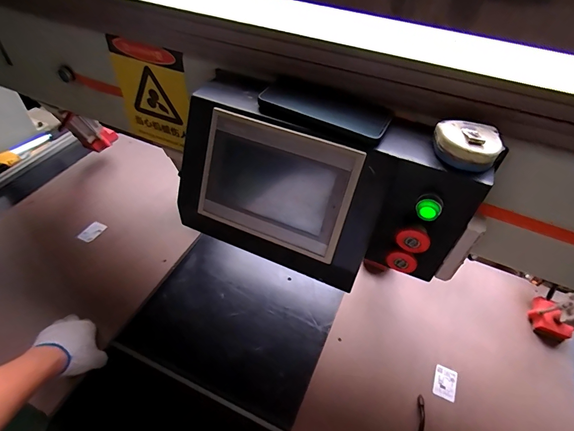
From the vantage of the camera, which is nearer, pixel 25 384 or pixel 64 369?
pixel 25 384

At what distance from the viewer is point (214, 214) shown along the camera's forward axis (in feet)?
1.58

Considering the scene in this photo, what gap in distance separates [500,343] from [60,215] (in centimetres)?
104.0

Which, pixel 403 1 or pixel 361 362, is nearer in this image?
pixel 361 362

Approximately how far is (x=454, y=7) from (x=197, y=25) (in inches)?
44.39

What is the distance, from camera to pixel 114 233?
33.10 inches

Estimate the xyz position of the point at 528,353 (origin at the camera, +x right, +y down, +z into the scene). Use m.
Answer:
(0.496, 0.283, 0.712)

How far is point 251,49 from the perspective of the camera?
1.551ft

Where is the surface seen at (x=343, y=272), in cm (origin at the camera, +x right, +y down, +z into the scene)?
(7.4, 7.4, 45.2)

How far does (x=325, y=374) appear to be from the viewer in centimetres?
65.5

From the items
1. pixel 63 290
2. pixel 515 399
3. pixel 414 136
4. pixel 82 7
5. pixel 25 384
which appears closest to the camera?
pixel 414 136

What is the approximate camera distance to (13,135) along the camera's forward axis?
103.0 cm

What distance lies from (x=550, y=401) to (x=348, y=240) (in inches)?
22.52

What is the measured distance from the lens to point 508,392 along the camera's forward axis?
66.2 centimetres

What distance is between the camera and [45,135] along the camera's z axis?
1030 millimetres

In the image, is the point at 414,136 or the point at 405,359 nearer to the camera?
the point at 414,136

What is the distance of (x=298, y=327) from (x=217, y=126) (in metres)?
0.46

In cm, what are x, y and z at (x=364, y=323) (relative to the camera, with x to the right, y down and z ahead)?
(16.1, 22.4, 72.1)

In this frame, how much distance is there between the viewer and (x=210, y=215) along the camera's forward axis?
0.48 metres

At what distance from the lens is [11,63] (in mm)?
652

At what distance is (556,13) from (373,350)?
1152 mm

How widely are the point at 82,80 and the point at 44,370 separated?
48.5 cm

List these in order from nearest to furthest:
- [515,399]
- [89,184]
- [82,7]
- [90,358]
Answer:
1. [82,7]
2. [90,358]
3. [515,399]
4. [89,184]
